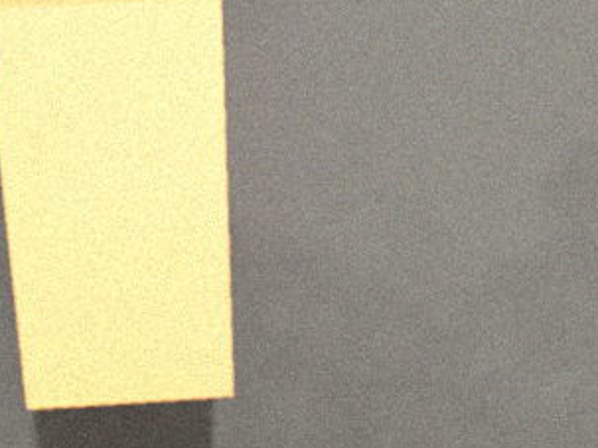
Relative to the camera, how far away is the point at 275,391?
9.68 inches

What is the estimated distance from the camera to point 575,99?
9.26 inches

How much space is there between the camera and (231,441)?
0.814ft

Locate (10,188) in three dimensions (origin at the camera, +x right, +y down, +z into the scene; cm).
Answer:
(-4.8, -0.6, 18.7)

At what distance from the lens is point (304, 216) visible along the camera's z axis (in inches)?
9.23

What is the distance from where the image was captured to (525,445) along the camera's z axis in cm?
25.9

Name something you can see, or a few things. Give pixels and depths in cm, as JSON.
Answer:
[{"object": "block", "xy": [115, 186], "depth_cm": 18.9}]

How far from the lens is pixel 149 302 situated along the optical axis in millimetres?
197

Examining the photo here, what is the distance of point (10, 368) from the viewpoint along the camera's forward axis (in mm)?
235

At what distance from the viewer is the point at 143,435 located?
0.802 feet
